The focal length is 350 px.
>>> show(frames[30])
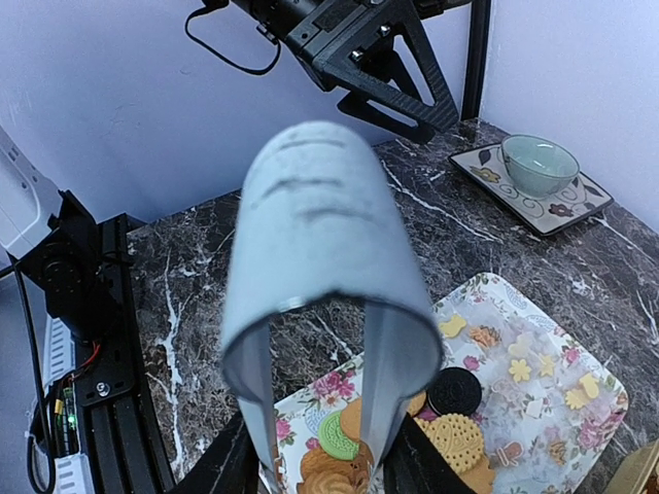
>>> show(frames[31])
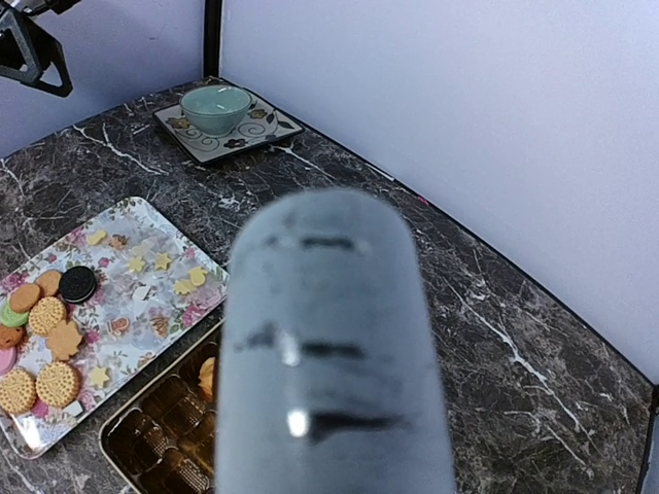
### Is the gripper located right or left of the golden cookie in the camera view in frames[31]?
Right

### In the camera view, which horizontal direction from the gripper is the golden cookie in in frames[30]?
Right

